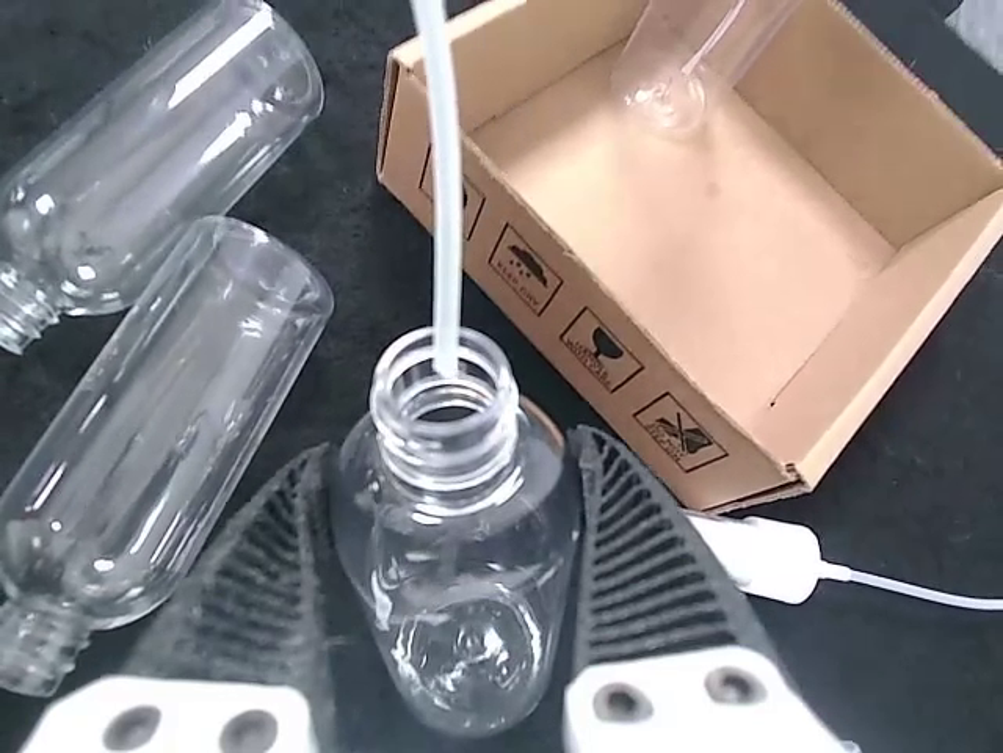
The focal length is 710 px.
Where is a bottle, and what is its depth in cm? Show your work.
Pixel: (113, 502)
Opposite edges: (61, 409), (216, 517)
Size in pixels = sqrt((216 - 61)^2 + (517 - 409)^2) = 189 px
Actual size: about 4.4 cm
Depth = focal length * actual size / size in pixels = 710 * 4.4 / 189 = 16.5 cm
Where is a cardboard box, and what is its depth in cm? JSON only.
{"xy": [732, 289], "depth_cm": 25.4}
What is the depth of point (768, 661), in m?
0.08
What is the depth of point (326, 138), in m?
0.24
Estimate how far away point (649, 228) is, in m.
0.26
